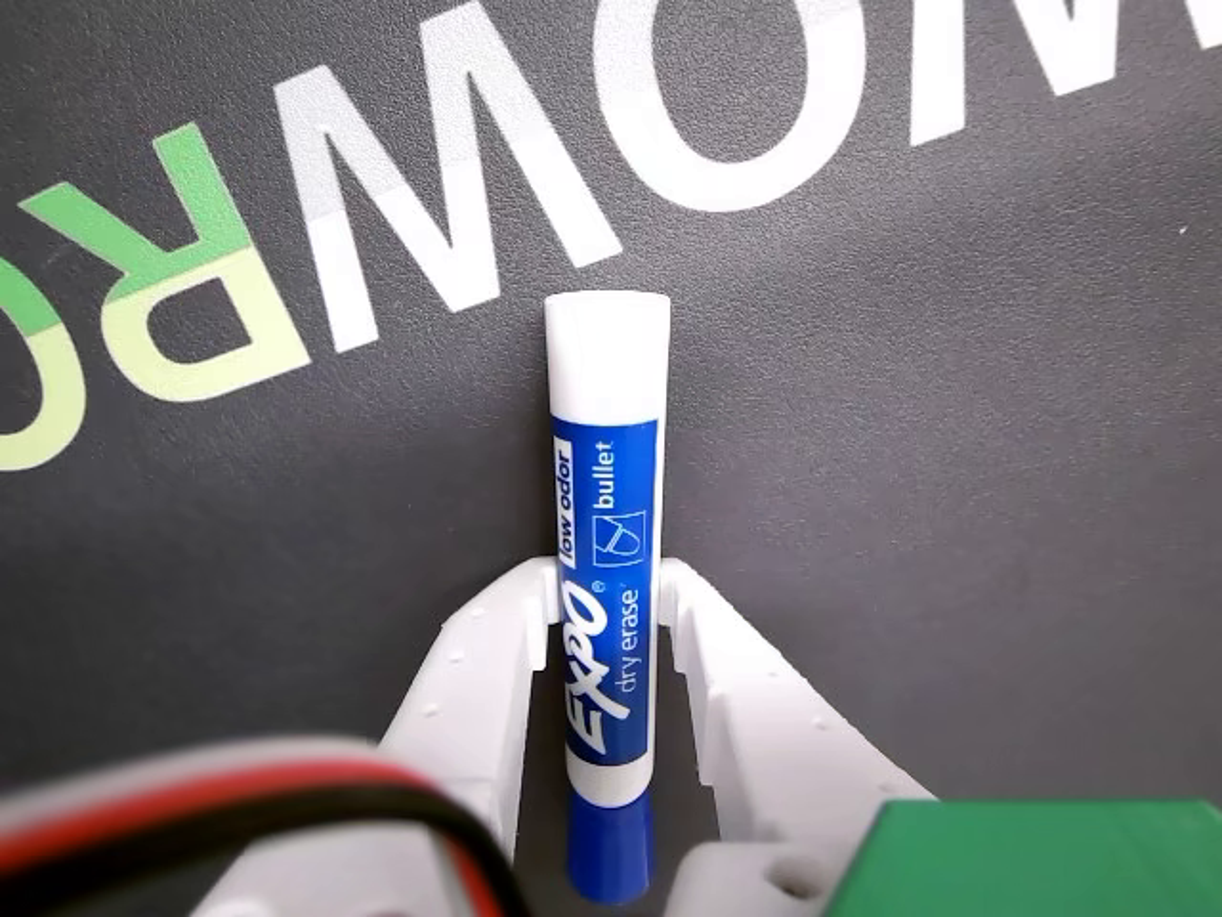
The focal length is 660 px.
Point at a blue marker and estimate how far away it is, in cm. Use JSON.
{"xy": [608, 339], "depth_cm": 9.4}
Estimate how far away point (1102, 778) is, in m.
0.138
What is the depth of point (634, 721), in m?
0.122
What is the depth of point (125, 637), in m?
0.135
